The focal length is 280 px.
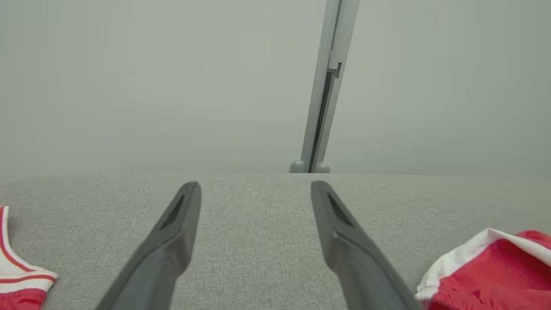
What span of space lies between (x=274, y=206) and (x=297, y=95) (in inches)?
16.41

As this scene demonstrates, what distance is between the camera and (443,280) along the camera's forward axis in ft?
0.742

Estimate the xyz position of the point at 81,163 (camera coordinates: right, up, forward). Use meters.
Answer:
(-0.504, -0.021, 0.692)

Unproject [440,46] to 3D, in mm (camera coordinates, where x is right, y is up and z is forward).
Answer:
(392, 257, 679)

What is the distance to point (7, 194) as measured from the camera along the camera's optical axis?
0.335 m

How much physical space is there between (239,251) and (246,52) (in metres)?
0.498

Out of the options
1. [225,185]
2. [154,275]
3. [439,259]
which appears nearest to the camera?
[154,275]

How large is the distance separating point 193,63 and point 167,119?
0.151 meters

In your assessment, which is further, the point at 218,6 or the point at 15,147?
the point at 15,147

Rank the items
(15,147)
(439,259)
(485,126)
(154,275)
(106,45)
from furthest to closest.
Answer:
(485,126) → (15,147) → (106,45) → (439,259) → (154,275)

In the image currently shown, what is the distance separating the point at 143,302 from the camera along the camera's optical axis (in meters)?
0.059

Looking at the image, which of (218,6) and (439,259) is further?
(218,6)

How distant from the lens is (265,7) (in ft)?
1.993

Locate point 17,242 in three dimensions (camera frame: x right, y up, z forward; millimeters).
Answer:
(-258, -87, 253)

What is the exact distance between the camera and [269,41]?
2.096 ft

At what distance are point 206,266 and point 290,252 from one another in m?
0.083

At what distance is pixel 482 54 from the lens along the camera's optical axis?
69.9 centimetres

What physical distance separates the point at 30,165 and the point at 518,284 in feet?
3.123

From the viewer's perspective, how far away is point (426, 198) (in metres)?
0.405

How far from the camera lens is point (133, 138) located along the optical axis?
68.6 cm

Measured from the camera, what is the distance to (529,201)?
17.15 inches

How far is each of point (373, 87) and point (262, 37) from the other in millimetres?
297

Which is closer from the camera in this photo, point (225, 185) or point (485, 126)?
point (225, 185)
